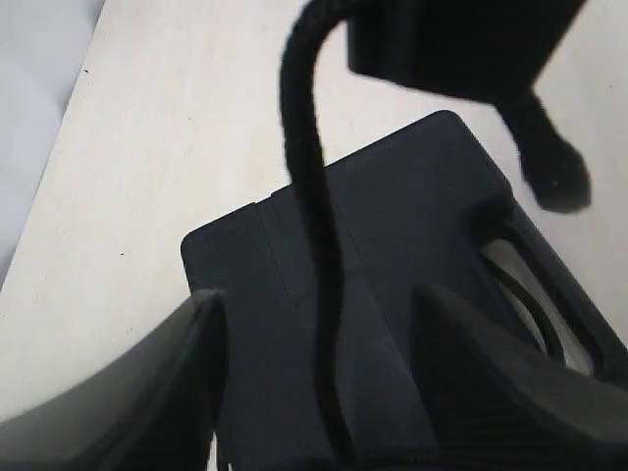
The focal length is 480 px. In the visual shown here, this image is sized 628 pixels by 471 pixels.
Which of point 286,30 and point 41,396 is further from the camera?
point 286,30

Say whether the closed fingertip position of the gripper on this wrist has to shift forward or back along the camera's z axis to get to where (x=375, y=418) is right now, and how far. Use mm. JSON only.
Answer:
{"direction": "forward", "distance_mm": 126}

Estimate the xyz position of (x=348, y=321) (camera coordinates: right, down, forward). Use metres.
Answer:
(0.021, 0.061, 0.273)

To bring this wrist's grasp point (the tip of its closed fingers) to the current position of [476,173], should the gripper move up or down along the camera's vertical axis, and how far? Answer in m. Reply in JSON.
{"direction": "up", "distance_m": 0.056}

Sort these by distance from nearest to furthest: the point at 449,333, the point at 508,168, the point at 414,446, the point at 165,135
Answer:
the point at 449,333, the point at 414,446, the point at 508,168, the point at 165,135

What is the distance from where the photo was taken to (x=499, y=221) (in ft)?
0.951

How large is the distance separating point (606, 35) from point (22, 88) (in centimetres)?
55.0

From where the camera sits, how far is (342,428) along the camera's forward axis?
0.813ft

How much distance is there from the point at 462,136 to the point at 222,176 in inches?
8.70

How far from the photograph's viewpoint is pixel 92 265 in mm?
439

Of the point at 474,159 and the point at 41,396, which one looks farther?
the point at 41,396

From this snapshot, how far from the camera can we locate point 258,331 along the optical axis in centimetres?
28.6

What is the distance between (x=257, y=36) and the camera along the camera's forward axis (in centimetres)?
51.6

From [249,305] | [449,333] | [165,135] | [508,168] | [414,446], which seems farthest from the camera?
[165,135]

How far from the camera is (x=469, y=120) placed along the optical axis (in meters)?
0.383

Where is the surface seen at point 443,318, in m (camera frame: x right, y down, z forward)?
(0.025, 0.020, 0.094)

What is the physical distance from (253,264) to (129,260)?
17.1cm

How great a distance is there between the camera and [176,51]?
0.549 metres

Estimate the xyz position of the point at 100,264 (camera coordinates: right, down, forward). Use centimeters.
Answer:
(-19.0, 4.6, 43.6)

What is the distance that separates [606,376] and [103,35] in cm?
62.8

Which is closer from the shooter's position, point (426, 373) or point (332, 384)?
point (426, 373)

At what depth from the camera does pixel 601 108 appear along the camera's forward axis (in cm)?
35.7

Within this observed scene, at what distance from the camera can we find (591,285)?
0.298 m

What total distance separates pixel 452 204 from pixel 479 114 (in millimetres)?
129

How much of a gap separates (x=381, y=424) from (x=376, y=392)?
0.015 meters

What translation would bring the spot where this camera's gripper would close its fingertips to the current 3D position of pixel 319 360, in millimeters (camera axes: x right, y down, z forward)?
(2, 49, 148)

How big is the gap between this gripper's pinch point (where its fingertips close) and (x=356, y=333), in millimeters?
154
